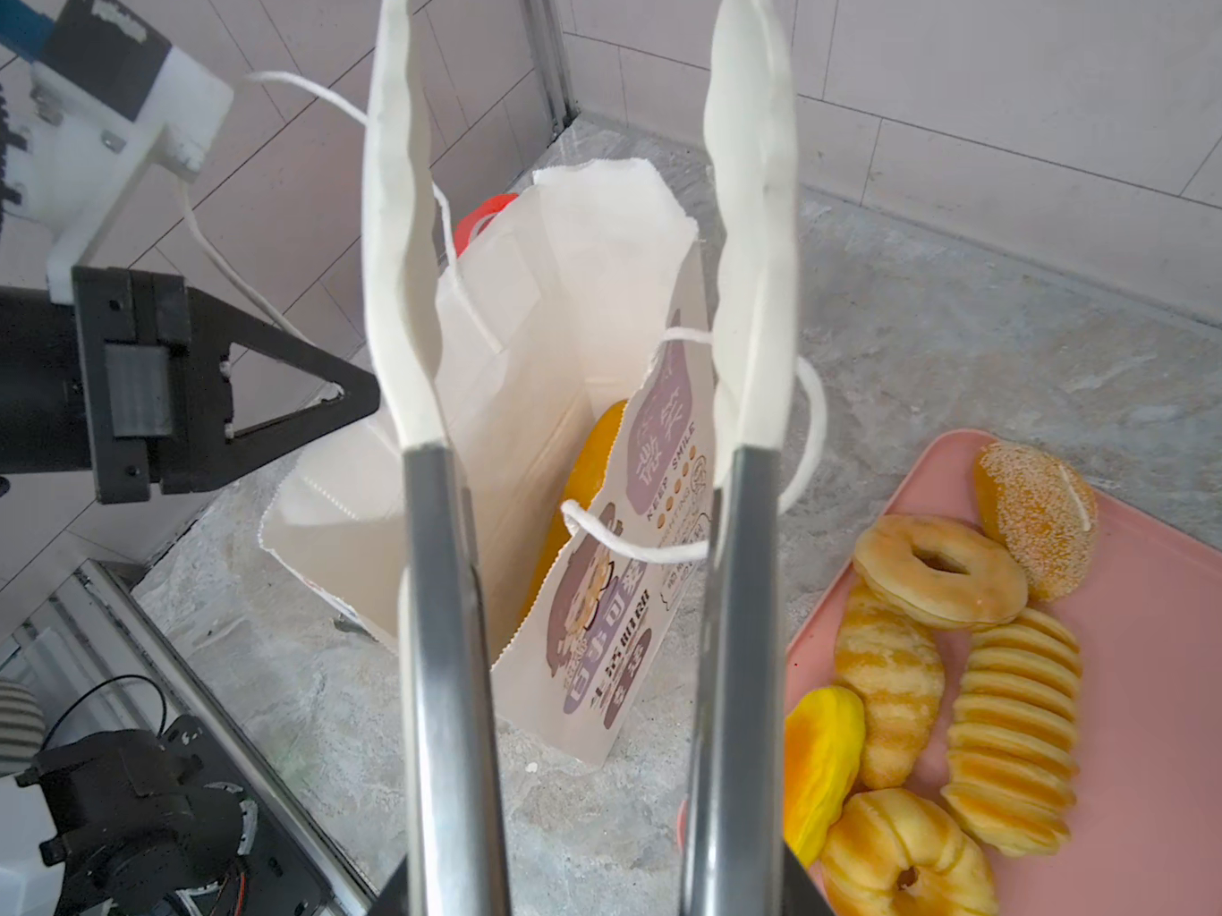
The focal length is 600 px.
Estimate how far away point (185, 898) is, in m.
0.444
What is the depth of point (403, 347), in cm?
8.2
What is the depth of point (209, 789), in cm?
45.5
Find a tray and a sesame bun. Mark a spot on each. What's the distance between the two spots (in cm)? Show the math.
Tray: at (1218, 717), depth ≈ 38.0 cm
Sesame bun: at (1037, 523), depth ≈ 40.0 cm
Offset across the image ≈ 15.0 cm
Depth offset = 40.0 − 38.0 = 2.0 cm
Distance = √(offset across the image² + depth offset²) = √(15.0² + 2.0²) = 15.1 cm
